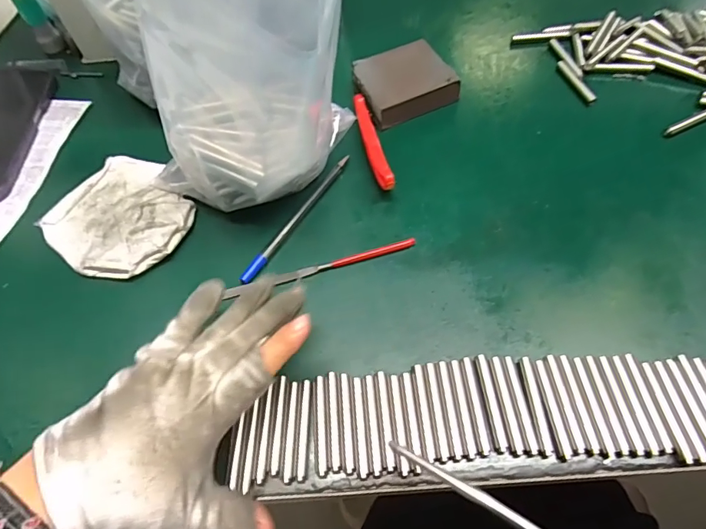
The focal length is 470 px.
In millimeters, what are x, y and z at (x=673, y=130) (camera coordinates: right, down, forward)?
(269, -113, 392)

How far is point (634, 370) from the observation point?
0.29 meters

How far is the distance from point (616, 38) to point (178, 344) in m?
0.47

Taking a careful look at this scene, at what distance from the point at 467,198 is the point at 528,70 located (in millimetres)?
176

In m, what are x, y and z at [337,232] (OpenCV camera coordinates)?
(-0.012, -0.025, 0.370)

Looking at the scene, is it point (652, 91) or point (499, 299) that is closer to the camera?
point (499, 299)

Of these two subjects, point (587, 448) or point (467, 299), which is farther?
point (467, 299)

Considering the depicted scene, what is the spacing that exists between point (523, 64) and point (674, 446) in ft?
1.17

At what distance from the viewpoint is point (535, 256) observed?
1.124 feet

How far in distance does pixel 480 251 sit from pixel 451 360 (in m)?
0.09

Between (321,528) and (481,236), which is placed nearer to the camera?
(481,236)

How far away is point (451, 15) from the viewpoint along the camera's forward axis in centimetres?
51.2

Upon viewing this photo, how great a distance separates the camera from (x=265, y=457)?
27.6cm

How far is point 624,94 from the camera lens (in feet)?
1.39

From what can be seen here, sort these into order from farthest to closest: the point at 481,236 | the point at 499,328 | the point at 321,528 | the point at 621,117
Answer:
the point at 321,528, the point at 621,117, the point at 481,236, the point at 499,328

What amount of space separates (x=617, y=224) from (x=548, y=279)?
0.230 ft

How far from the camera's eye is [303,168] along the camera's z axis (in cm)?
35.8

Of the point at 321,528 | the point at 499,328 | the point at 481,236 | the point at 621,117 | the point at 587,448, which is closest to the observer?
the point at 587,448

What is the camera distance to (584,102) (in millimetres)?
421

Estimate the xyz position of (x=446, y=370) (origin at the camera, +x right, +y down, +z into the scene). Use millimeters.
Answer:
(59, 68, 297)

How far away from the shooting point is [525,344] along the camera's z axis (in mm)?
308

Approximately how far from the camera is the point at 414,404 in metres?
0.29

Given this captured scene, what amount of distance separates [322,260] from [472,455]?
0.17 meters
